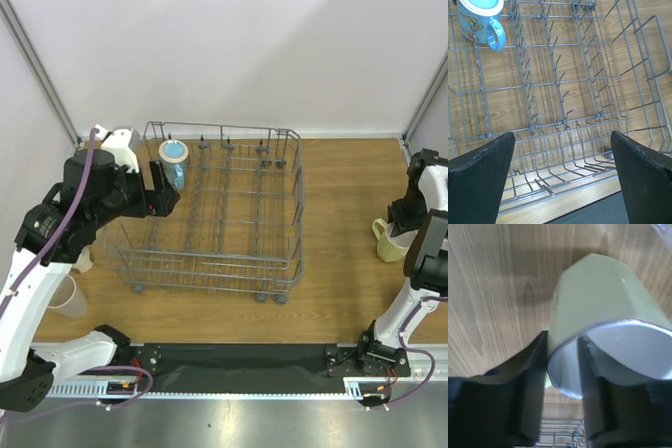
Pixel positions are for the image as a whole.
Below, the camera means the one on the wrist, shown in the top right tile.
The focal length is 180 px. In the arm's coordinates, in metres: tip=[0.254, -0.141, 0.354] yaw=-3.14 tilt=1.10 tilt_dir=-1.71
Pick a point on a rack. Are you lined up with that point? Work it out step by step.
Rack: at (529, 126)
Going straight down, the gripper lands at: (527, 145)
Error right in the picture ≈ 0.004 m
Error up in the picture ≈ 0.048 m
Picture right, in the arm's axes = (cos(yaw), sin(yaw)) = (cos(-3.14), sin(-3.14)) = (-1.000, -0.002)
Picture up, in the arm's axes = (-sin(yaw), cos(yaw)) = (0.002, -1.000)
Move = error right × picture right + error up × picture up = 0.004 × (-1.000, -0.002) + 0.048 × (0.002, -1.000) = (-0.004, -0.048) m
Goal = tip + move = (0.254, -0.141) + (-0.004, -0.048) = (0.250, -0.189) m
Distance to move = √((-0.004)² + (-0.048)²) = 0.048 m
Lined up (within 0.02 m)? 0.048 ≥ 0.02, so no
